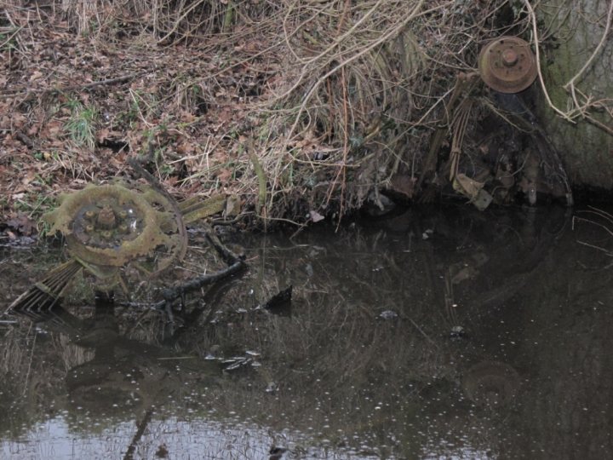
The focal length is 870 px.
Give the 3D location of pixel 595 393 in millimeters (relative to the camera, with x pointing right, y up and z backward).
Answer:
(1565, -887, -4723)

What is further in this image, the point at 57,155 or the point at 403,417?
the point at 57,155

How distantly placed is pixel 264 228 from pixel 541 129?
9.32 ft

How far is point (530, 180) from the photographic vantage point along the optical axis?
8.58 m

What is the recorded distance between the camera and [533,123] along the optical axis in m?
8.22

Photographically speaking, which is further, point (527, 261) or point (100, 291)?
point (527, 261)

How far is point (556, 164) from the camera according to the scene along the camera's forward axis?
8305 millimetres

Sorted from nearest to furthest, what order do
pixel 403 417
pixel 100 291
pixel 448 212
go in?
pixel 403 417 < pixel 100 291 < pixel 448 212

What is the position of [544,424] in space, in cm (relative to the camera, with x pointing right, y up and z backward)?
(120, -98, -441)

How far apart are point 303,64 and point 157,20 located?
11.7 feet

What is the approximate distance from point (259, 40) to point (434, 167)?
3.35 m

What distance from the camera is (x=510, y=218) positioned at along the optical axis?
27.1 ft

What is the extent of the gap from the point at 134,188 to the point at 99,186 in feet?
3.09

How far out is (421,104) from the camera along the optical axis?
8109 mm

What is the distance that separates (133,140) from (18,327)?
3428mm

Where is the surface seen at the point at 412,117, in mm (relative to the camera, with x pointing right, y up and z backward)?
(982, 1038, -8086)

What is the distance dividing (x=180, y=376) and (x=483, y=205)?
4.20 m

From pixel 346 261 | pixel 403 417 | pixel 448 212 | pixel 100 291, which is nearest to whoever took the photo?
pixel 403 417

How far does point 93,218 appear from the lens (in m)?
5.18

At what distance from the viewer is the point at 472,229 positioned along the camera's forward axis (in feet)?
25.9

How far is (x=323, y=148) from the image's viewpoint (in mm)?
7871

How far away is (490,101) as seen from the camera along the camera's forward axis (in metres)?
8.12

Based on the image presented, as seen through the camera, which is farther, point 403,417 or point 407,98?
point 407,98
